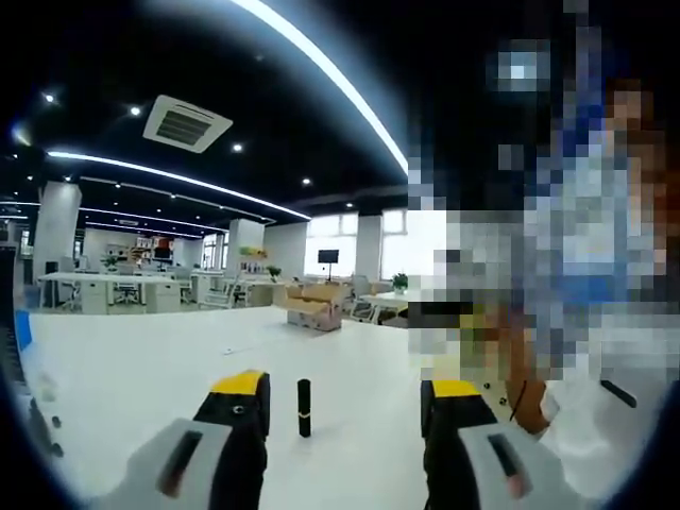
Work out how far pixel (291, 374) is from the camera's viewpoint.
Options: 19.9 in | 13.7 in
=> 19.9 in
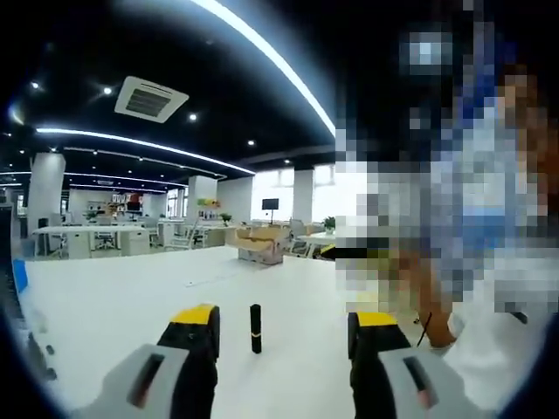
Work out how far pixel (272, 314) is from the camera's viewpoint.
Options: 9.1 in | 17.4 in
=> 17.4 in
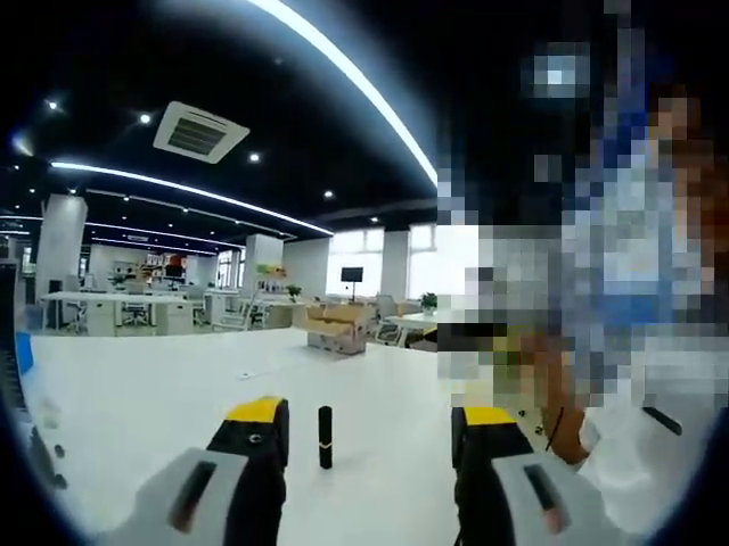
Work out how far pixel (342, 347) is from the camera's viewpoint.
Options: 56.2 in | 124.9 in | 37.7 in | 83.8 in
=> 37.7 in
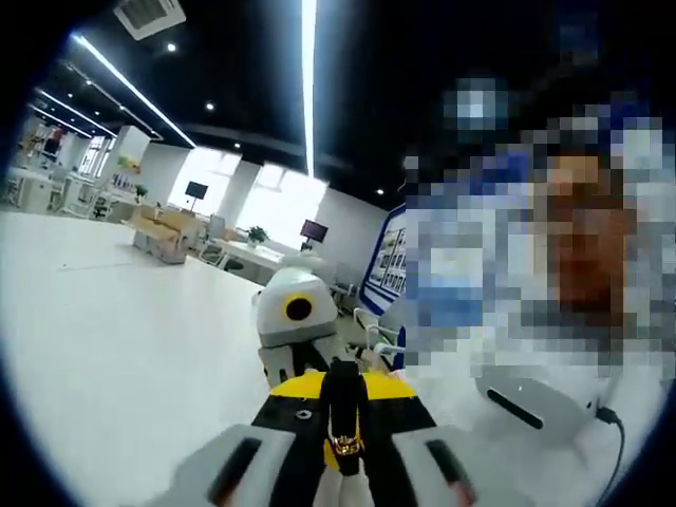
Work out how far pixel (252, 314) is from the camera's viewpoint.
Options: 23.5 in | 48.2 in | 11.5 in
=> 23.5 in
